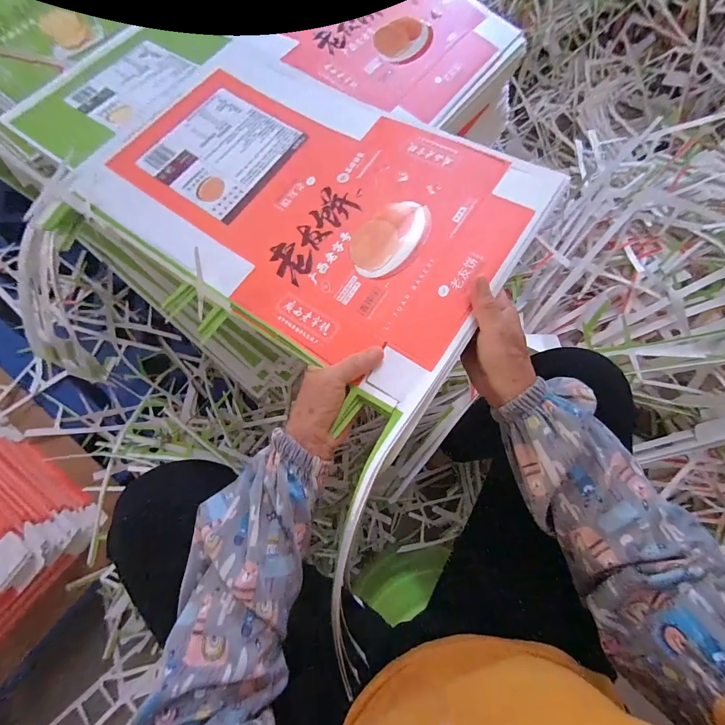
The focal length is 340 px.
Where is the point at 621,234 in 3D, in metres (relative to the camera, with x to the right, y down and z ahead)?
(0.424, -0.209, 0.559)

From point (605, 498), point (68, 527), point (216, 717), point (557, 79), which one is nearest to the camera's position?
point (216, 717)

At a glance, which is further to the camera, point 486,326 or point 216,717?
point 486,326

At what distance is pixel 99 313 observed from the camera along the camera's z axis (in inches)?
27.13

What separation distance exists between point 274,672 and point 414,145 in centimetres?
53.9

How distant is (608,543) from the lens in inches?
11.64

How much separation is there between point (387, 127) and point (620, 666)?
59.2 centimetres

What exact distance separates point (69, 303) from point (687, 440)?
1.108 meters

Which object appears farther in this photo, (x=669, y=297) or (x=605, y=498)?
(x=669, y=297)

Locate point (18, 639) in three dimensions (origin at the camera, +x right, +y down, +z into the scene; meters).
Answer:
(-0.699, 0.564, 0.694)

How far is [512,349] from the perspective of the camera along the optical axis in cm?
31.6

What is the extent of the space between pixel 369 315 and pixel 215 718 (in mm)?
326

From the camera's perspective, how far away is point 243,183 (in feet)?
1.352

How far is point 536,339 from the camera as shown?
0.550 m

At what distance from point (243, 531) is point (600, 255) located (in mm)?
634

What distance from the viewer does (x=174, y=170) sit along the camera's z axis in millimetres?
412

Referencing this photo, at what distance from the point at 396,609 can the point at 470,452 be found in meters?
0.321

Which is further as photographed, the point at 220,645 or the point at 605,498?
the point at 605,498

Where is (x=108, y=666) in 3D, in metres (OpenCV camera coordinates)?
(-0.516, 0.617, 0.694)

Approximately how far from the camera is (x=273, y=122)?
436 mm

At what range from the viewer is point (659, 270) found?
508 mm

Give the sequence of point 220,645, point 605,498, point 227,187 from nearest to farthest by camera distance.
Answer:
point 220,645, point 605,498, point 227,187

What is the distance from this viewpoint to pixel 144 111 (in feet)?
1.490
